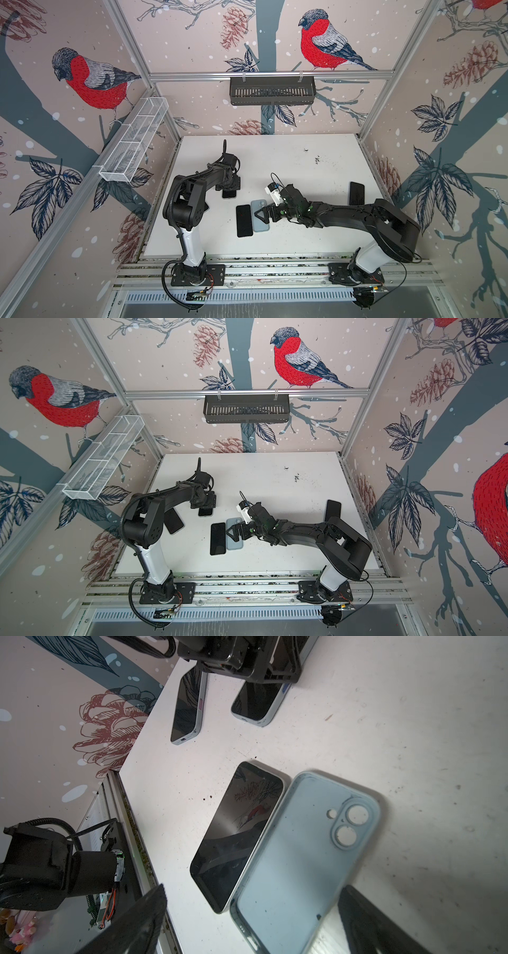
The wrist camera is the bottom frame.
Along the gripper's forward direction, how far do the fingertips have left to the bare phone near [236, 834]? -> 9.3 centimeters
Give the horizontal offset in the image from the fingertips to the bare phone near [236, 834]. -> left: 1.6 centimeters
